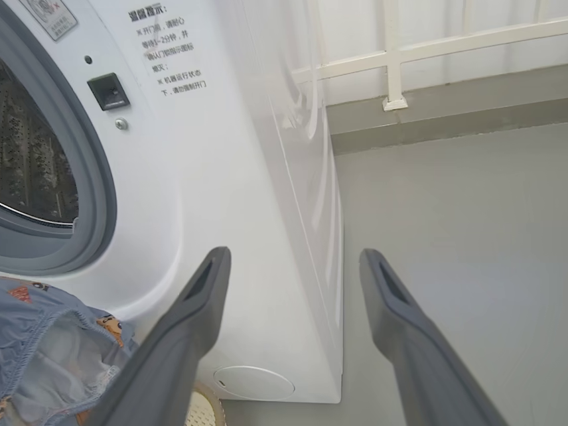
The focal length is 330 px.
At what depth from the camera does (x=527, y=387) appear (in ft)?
1.190

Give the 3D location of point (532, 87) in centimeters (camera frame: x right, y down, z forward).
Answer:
(58.6, -29.5, 74.1)

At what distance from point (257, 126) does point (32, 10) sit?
143 mm

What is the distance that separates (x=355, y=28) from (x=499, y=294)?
0.613 metres

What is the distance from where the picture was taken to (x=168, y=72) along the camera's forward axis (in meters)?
0.165

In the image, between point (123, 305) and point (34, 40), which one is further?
point (123, 305)

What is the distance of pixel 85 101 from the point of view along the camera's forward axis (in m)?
0.203

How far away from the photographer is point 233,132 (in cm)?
18.1

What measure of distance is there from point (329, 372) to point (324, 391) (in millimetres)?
42

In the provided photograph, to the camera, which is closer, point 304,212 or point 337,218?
point 304,212

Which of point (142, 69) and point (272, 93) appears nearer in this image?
point (142, 69)

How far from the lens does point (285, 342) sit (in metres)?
0.313

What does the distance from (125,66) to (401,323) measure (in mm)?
193

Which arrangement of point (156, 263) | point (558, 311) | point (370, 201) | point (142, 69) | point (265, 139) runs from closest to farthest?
point (142, 69) → point (265, 139) → point (156, 263) → point (558, 311) → point (370, 201)

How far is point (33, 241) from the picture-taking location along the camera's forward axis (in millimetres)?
347

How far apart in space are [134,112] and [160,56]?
5.3 centimetres

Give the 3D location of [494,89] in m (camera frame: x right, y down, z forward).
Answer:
(0.517, -0.303, 0.777)

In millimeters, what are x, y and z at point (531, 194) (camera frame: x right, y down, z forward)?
(447, -33, 578)

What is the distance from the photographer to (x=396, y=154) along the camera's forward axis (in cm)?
77.7

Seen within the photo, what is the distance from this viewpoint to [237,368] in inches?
14.10

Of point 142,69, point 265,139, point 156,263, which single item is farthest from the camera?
point 156,263

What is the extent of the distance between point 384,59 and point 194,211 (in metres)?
0.694

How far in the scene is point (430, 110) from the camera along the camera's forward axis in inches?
30.57
